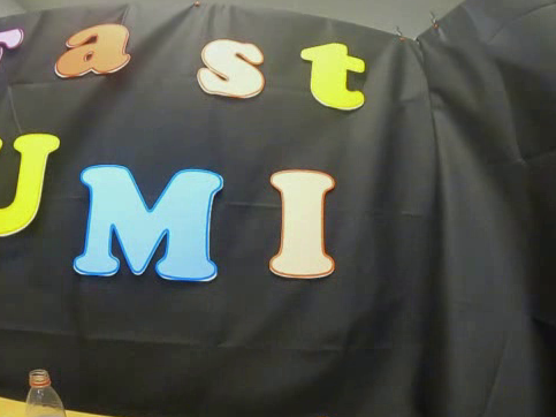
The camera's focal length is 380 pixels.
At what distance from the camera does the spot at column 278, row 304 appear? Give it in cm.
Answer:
82.7 centimetres
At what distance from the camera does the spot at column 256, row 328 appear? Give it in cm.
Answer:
80.5 centimetres
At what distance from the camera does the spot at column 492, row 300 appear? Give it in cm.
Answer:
68.1 centimetres
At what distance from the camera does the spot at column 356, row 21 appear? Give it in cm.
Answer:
117.3 centimetres
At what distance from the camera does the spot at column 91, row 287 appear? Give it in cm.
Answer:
76.4 centimetres
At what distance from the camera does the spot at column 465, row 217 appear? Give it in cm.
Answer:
83.6 centimetres
